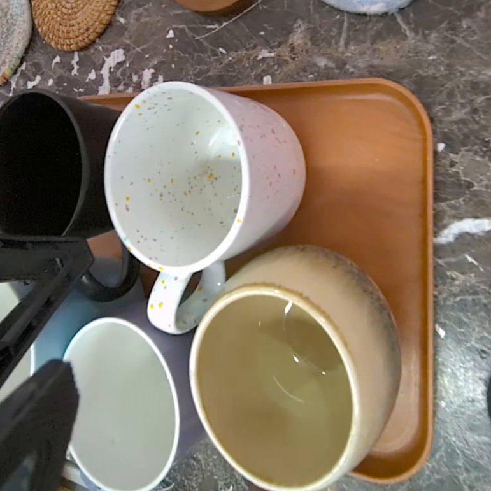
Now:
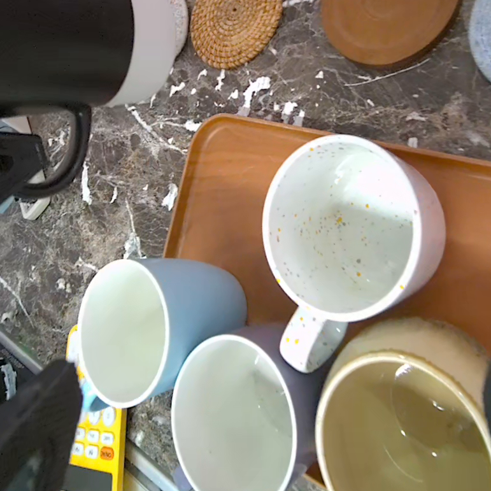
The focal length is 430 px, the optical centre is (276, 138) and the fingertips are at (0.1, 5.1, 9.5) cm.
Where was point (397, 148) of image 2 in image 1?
[247, 88]
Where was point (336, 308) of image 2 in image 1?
[192, 260]
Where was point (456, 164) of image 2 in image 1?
[306, 91]
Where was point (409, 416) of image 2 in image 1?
[304, 345]
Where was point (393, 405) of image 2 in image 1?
[287, 339]
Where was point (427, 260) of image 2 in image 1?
[281, 190]
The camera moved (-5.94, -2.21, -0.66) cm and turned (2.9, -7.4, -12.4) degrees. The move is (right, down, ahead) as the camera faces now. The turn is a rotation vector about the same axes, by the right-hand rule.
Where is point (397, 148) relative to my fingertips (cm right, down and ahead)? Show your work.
In image 1: (247, 88)
Lens distortion: small
With the camera's turn undone = (247, 88) rotated by (-2.9, 7.4, 12.4) degrees = (311, 111)
Disparity in x = 311 - 397 = -86 px
Pixels from centre = 311 - 276 = 35 px
Depth = (focal length * move right - pixels from centre * move ahead) / disparity = (430 * (-5.94) - 35 * (-0.66)) / (-86) = (-2554.2 - (-23.1)) / (-86) = -2531.1 / (-86) = 29.4 cm
Right of the camera = (x - centre x) * depth / focal length = (397 - 276) * 29.4 / 430 = 8.3 cm
Down from the camera = (y - centre y) * depth / focal length = (148 - 138) * 29.4 / 430 = 0.7 cm
Offset = (right, down, depth) - fingertips = (8.3, 0.7, 29.4) - (0.1, 5.1, 9.5) = (8.2, -4.4, 19.9) cm
Between the fingers? no
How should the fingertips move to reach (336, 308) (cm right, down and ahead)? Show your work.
In image 1: (192, 260)
Lens distortion: small
With the camera's turn undone = (192, 260) rotated by (-2.9, 7.4, 12.4) degrees = (221, 266)
Disparity in x = 221 - 336 = -115 px
Pixels from centre = 221 - 276 = -55 px
Depth = (focal length * move right - pixels from centre * move ahead) / disparity = (430 * (-5.94) - (-55) * (-0.66)) / (-115) = (-2554.2 - 36.3) / (-115) = -2590.5 / (-115) = 22.5 cm
Right of the camera ≈ 3.1 cm
Down from the camera ≈ 8.3 cm
Offset = (right, down, depth) - fingertips = (3.1, 8.3, 22.5) - (0.1, 5.1, 9.5) = (3.0, 3.2, 13.0) cm
Between the fingers? no
